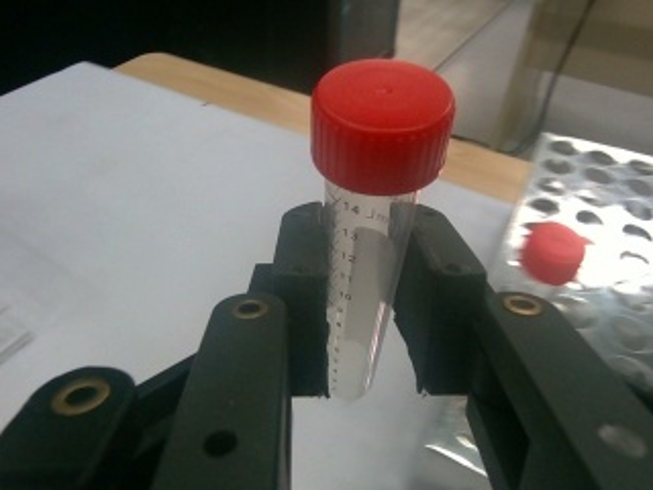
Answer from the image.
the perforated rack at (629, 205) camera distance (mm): 255
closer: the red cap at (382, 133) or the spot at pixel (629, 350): red cap at (382, 133)
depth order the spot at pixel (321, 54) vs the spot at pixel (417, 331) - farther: spot at pixel (321, 54)
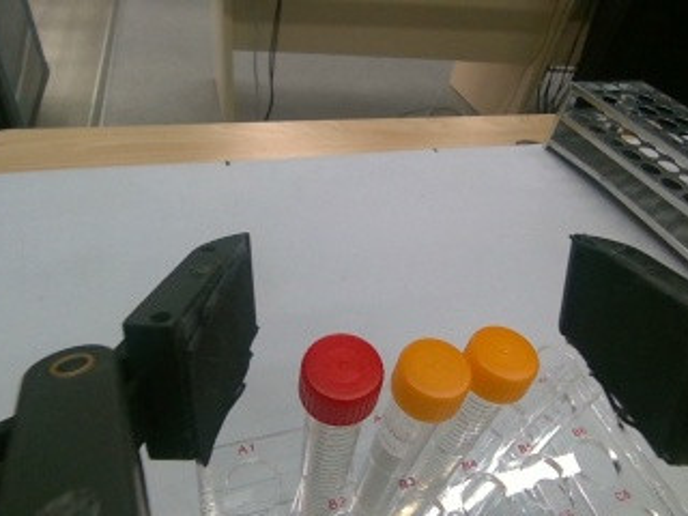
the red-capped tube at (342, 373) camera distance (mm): 113
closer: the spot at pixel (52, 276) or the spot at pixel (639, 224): spot at pixel (52, 276)
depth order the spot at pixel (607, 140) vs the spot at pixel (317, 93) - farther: spot at pixel (317, 93)
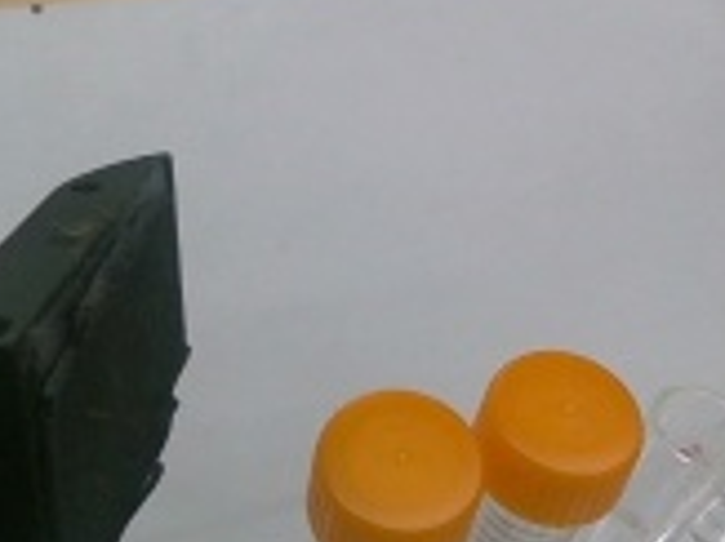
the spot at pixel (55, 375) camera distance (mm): 70
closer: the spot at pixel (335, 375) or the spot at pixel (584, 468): spot at pixel (584, 468)
